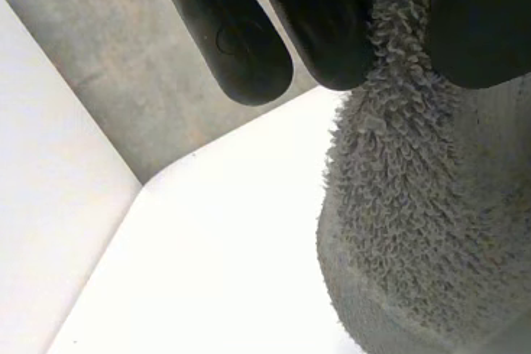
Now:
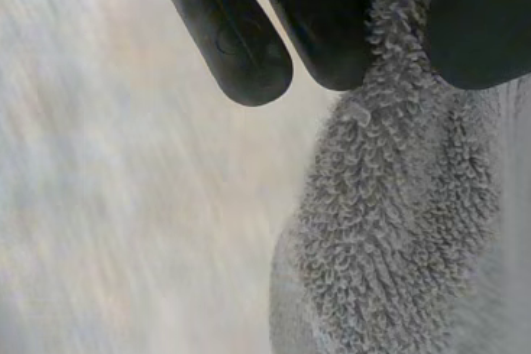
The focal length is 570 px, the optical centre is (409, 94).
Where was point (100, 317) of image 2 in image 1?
[121, 17]
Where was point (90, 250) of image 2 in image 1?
out of view
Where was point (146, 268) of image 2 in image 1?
out of view
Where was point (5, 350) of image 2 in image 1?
[58, 51]
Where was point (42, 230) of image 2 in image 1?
out of view
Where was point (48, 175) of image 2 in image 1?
out of view
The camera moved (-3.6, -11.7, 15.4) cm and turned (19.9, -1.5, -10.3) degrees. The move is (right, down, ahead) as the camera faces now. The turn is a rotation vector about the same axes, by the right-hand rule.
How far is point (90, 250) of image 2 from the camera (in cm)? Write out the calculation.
Same point in image 1: out of view, so can't triangulate
Depth ≈ 50.3 cm
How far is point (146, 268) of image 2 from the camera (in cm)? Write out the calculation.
Same point in image 1: out of view, so can't triangulate
Depth ≈ 51.0 cm
